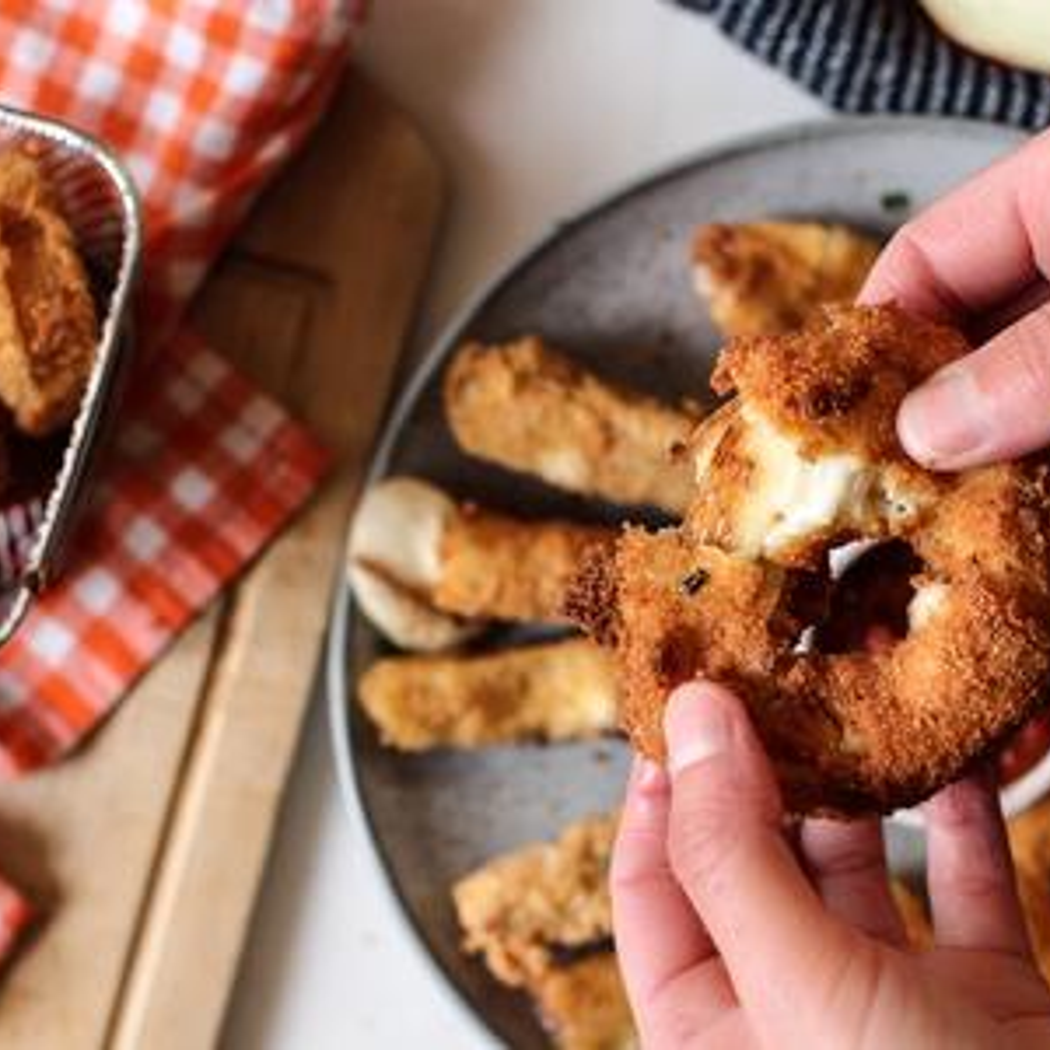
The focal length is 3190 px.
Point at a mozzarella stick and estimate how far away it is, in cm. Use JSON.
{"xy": [456, 565], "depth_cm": 76.4}
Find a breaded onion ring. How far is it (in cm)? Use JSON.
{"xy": [782, 582], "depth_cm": 61.0}
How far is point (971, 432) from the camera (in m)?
0.59
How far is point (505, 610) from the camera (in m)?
0.77
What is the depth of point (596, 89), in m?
0.80
